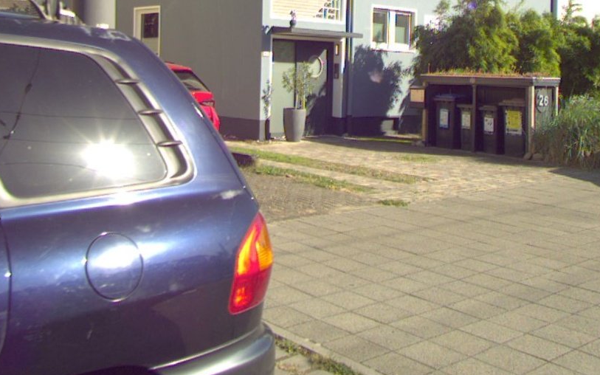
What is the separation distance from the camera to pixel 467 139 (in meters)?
14.5

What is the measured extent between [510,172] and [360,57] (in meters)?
6.33

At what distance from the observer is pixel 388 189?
9.30m

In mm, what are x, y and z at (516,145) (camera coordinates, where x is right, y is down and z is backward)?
(3974, -768, -13712)

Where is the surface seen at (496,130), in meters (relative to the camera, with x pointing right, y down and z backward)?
(3.72, -1.05, -14.05)

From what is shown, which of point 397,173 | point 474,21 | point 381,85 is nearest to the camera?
point 397,173

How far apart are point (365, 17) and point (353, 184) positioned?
8.13m

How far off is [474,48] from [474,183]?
19.9 feet

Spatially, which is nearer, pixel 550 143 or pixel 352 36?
pixel 550 143

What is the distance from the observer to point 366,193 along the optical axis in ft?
28.9

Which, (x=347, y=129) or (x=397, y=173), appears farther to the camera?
(x=347, y=129)

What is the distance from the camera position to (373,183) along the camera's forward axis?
31.6 feet

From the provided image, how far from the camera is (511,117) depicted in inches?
540

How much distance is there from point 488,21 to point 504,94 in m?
1.83

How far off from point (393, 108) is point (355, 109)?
4.32 ft

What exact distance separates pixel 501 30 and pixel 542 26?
177cm

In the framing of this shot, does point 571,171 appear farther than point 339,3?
No

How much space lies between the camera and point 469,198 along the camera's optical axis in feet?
28.9

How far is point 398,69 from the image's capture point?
57.8 ft

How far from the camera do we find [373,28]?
1684 centimetres

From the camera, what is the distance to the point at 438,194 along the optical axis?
903cm

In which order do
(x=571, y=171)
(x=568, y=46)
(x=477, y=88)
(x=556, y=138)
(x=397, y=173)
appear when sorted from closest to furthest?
(x=397, y=173)
(x=571, y=171)
(x=556, y=138)
(x=477, y=88)
(x=568, y=46)

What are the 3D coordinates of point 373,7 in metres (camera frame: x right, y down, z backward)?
(1.73, -4.00, -16.74)
